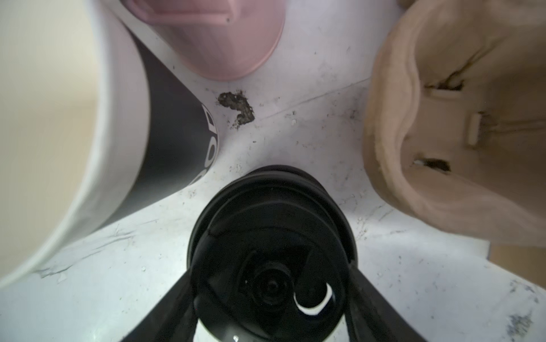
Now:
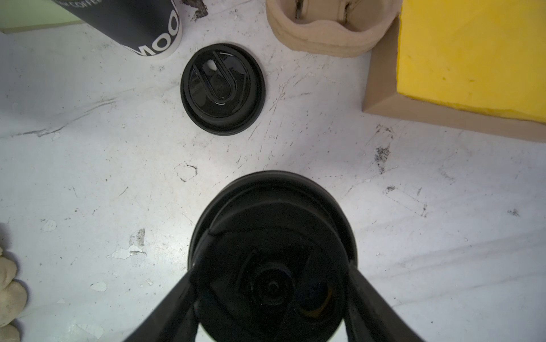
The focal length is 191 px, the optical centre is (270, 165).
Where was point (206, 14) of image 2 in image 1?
[251, 118]
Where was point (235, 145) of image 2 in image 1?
hidden
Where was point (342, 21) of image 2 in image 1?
[473, 145]
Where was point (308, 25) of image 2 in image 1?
[458, 209]
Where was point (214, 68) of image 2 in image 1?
hidden
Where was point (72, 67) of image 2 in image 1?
hidden
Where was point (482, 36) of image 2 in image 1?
out of view
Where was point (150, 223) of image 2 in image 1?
out of view
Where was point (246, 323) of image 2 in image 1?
moved
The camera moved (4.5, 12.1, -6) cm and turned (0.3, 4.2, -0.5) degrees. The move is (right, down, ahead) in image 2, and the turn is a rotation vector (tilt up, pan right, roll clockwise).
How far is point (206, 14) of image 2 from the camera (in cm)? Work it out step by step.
Match in image 1: (251, 118)
Lens distortion: small, but non-square pixels can throw off triangulation
Depth ≈ 20.8 cm
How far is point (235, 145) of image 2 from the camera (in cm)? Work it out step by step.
Match in image 1: hidden, so can't triangulate
Depth ≈ 21.0 cm
